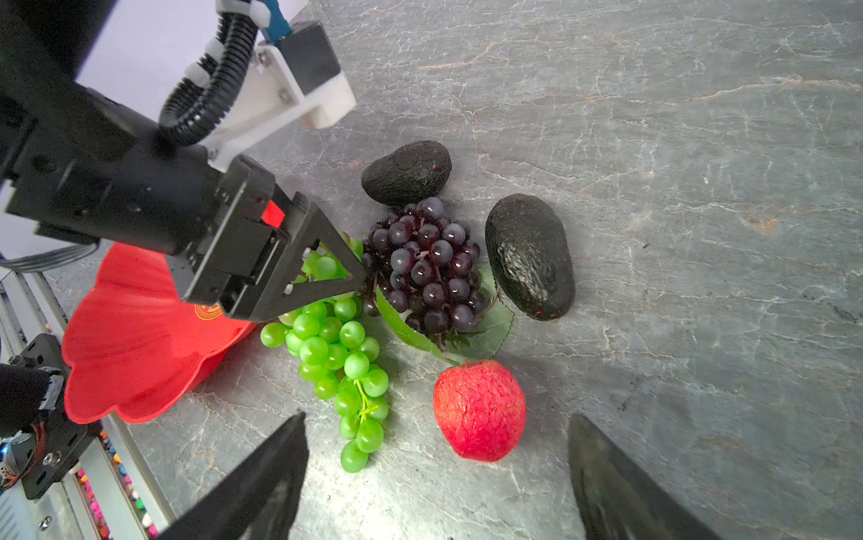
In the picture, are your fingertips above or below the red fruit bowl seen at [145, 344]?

The fingertips appear below the red fruit bowl seen at [145, 344] in the picture.

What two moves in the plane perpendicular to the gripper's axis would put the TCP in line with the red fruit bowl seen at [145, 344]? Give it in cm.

In the tool frame, pointing the fingers straight at the red fruit bowl seen at [145, 344] calls for a shift of 30.5 cm to the left and 13.2 cm down.

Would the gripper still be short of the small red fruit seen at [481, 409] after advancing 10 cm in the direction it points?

no

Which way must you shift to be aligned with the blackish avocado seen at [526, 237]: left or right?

From what I can see, right.

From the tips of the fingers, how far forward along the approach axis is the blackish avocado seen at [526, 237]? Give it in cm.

Something like 12.9 cm.

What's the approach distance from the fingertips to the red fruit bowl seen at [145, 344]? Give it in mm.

190 mm forward.

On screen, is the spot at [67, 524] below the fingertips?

Yes.

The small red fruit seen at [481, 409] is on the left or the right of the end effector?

Right, no doubt.

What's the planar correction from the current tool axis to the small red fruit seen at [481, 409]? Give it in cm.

It's 2.7 cm to the right and 5.9 cm down.

